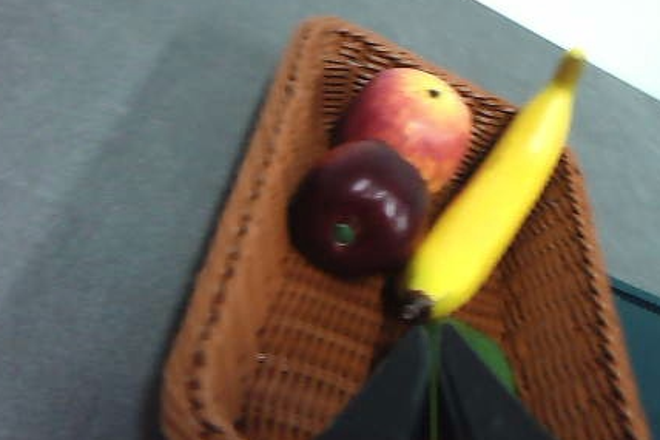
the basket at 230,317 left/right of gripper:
Left
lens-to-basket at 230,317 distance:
0.239 m
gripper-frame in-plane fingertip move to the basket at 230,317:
Left by 0.070 m and down by 0.057 m
